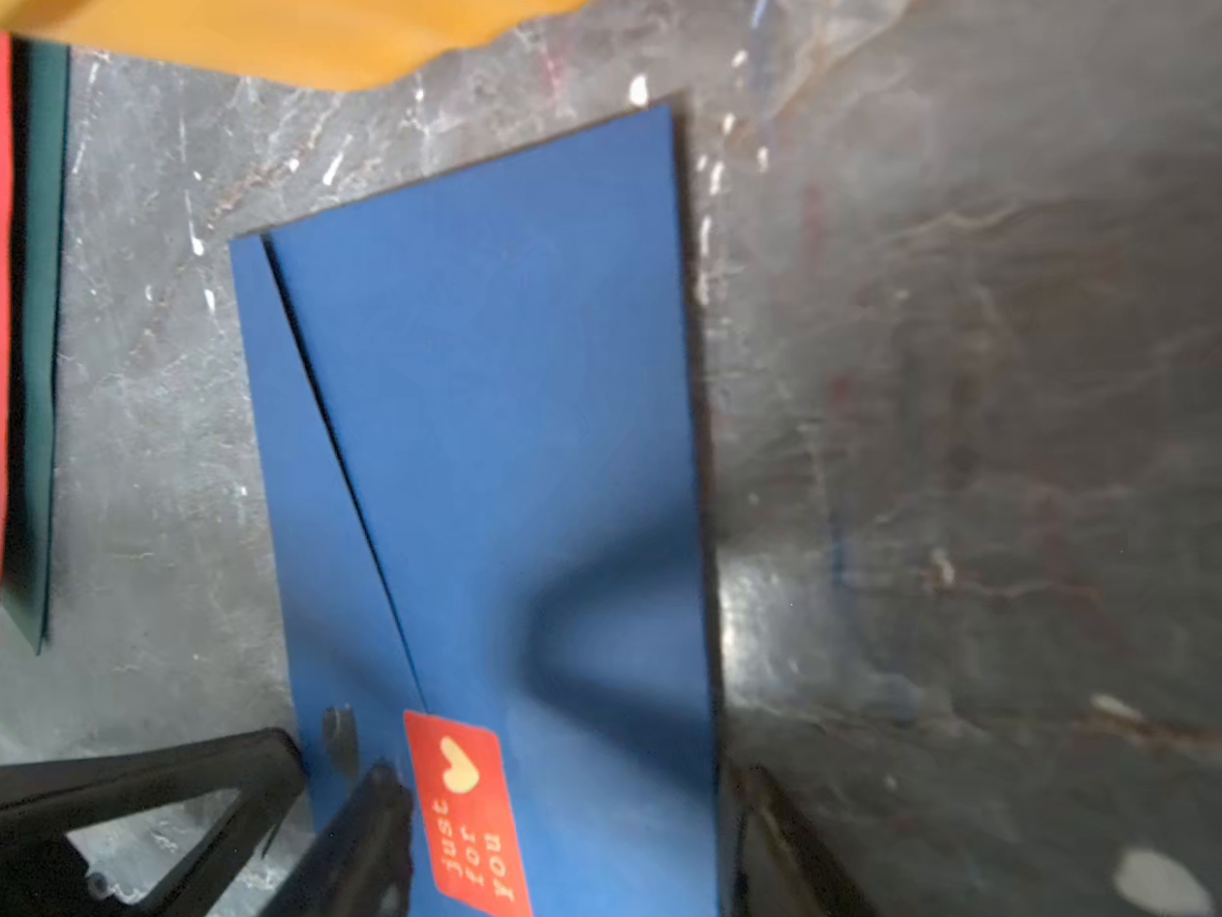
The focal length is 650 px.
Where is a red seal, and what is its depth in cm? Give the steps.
Pixel: (472, 823)
Edges: (449, 721), (487, 913)
Size in pixels = sqrt((487 - 449)**2 + (913 - 721)**2) = 196 px
True size ~ 3.8 cm
Depth = focal length * true size / size in pixels = 650 * 3.8 / 196 = 12.6 cm
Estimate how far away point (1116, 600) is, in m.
0.068
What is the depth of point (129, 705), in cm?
21.7
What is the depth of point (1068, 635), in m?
0.071
